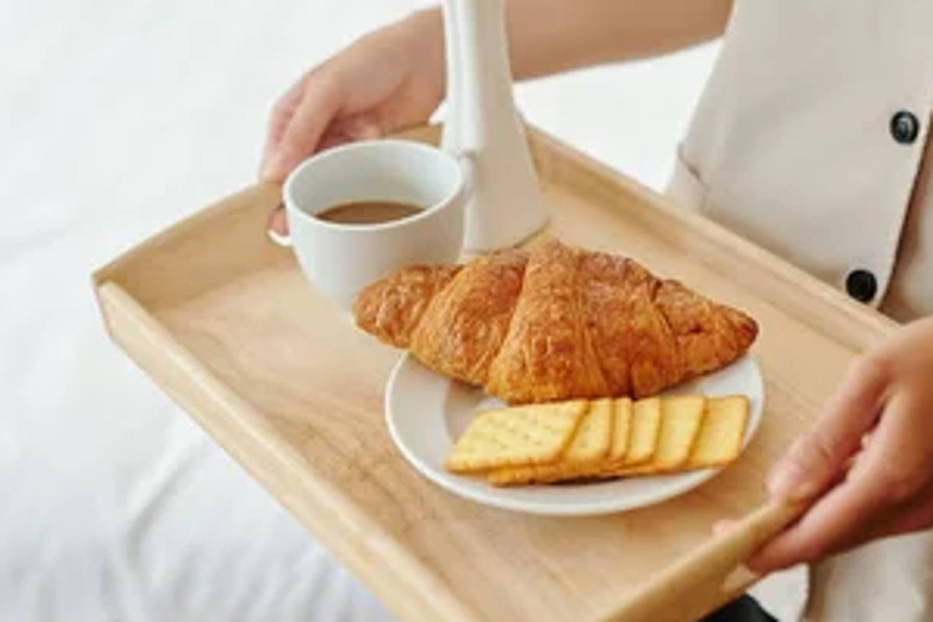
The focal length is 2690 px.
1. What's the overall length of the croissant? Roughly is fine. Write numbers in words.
seventeen centimetres
